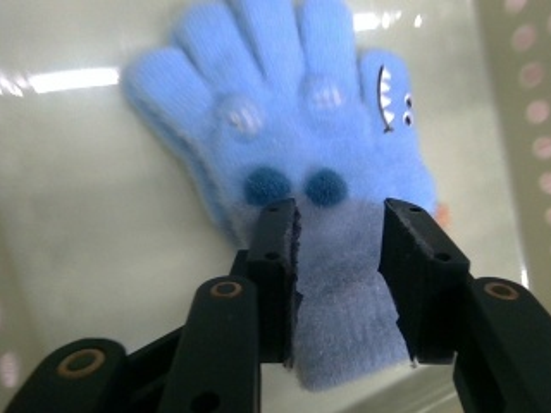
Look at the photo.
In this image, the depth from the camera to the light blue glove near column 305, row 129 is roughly 4.1 inches.
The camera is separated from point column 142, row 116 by 5.1 inches.
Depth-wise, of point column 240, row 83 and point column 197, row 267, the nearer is point column 240, row 83.
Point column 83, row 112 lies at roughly 5.0 inches from the camera.
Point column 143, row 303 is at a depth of 5.2 inches.
